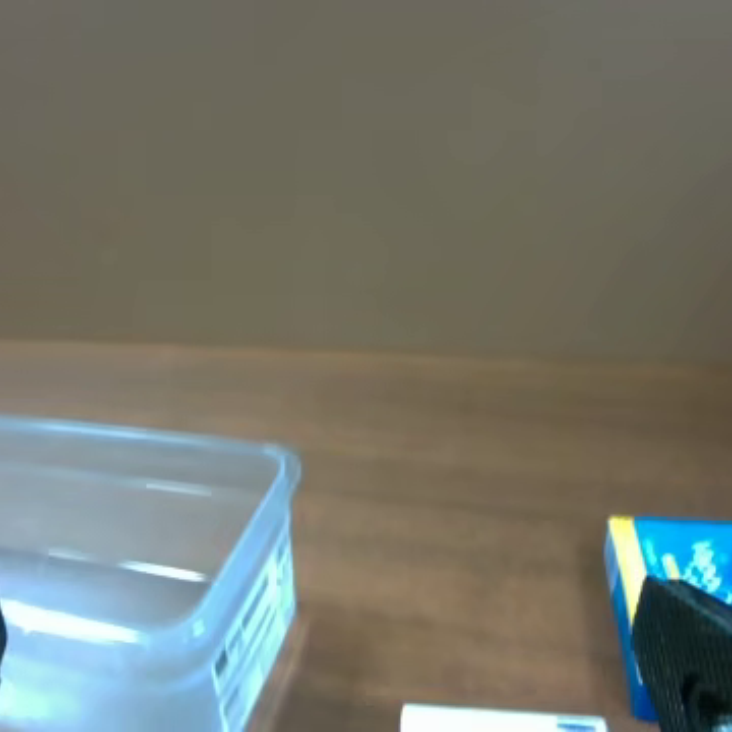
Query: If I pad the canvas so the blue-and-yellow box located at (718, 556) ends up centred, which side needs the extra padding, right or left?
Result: right
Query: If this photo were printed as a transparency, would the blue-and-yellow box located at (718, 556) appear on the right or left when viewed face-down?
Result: left
